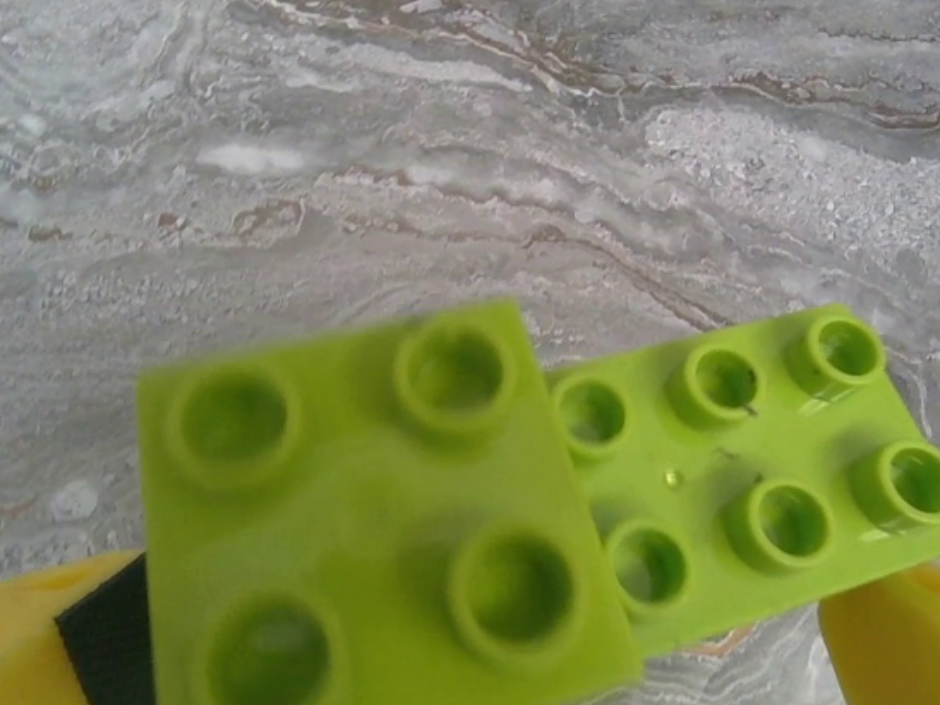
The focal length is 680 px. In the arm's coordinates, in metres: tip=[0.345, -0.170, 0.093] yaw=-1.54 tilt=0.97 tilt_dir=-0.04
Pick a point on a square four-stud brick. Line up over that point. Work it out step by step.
Square four-stud brick: at (379, 524)
Going straight down, the gripper lands at: (496, 588)
Offset right in the picture ≈ -0.013 m
Offset up in the picture ≈ -0.004 m
Picture right, in the arm's axes = (cos(yaw), sin(yaw)) = (cos(-1.54), sin(-1.54)) = (0.031, -1.000)
Picture up, in the arm's axes = (-sin(yaw), cos(yaw)) = (1.000, 0.031)
Move = offset right × picture right + offset up × picture up = -0.013 × (0.031, -1.000) + (-0.004) × (1.000, 0.031) = (-0.004, 0.013) m
Goal = tip + move = (0.345, -0.170) + (-0.004, 0.013) = (0.341, -0.157) m
Distance to move = √((-0.004)² + 0.013²) = 0.014 m
Lined up before the move (within 0.02 m)? 0.014 < 0.02, so yes
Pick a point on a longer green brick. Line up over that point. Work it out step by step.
Longer green brick: at (771, 463)
Going straight down, the gripper lands at: (496, 588)
Offset right in the picture ≈ 0.027 m
Offset up in the picture ≈ 0.008 m
Picture right, in the arm's axes = (cos(yaw), sin(yaw)) = (cos(-1.54), sin(-1.54)) = (0.031, -1.000)
Picture up, in the arm's axes = (-sin(yaw), cos(yaw)) = (1.000, 0.031)
Move = offset right × picture right + offset up × picture up = 0.027 × (0.031, -1.000) + 0.008 × (1.000, 0.031) = (0.009, -0.027) m
Goal = tip + move = (0.345, -0.170) + (0.009, -0.027) = (0.354, -0.197) m
Distance to move = √(0.009² + (-0.027)²) = 0.028 m
Lined up before the move (within 0.02 m)? 0.028 ≥ 0.02, so no
